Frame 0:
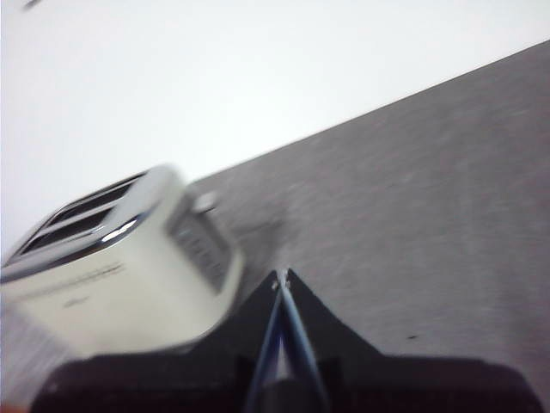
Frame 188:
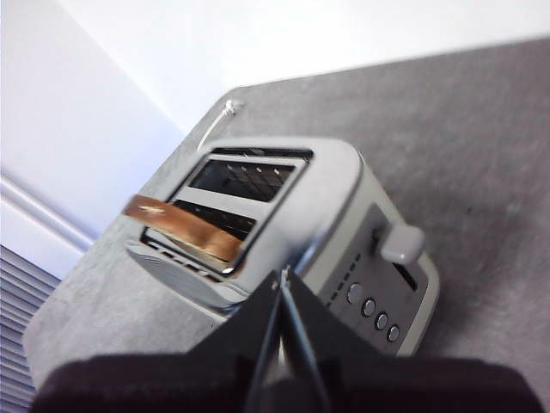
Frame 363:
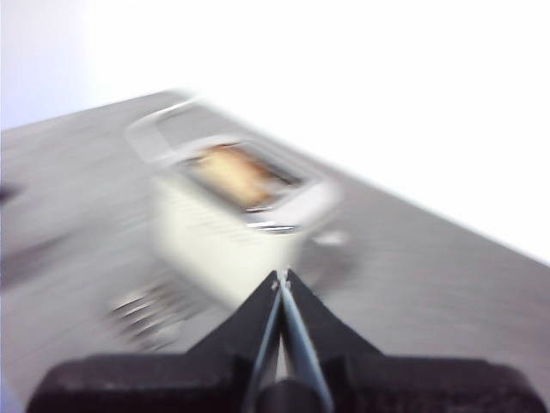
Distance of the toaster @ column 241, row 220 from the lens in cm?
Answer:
48.4 cm
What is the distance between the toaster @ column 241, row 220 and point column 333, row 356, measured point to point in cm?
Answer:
41.4 cm
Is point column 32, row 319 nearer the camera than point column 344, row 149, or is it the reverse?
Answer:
Point column 32, row 319
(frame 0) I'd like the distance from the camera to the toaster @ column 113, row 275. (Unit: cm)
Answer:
38.8 cm
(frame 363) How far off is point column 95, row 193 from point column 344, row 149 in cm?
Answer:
55.8 cm
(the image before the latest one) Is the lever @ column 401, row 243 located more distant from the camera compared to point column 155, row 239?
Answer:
Nope
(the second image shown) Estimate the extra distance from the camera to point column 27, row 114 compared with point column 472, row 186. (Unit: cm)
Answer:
80.9 cm
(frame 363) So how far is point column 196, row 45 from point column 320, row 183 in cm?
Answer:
75.6 cm
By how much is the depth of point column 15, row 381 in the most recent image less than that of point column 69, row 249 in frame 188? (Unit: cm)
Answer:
89.2 cm
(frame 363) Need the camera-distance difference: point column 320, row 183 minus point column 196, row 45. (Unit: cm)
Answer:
-55.4 cm
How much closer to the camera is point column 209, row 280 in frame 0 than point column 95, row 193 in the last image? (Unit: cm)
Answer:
31.5 cm
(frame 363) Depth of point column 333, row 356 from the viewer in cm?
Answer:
7.4 cm
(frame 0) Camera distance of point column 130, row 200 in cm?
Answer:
41.4 cm
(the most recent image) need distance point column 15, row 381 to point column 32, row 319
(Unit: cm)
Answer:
8.9 cm
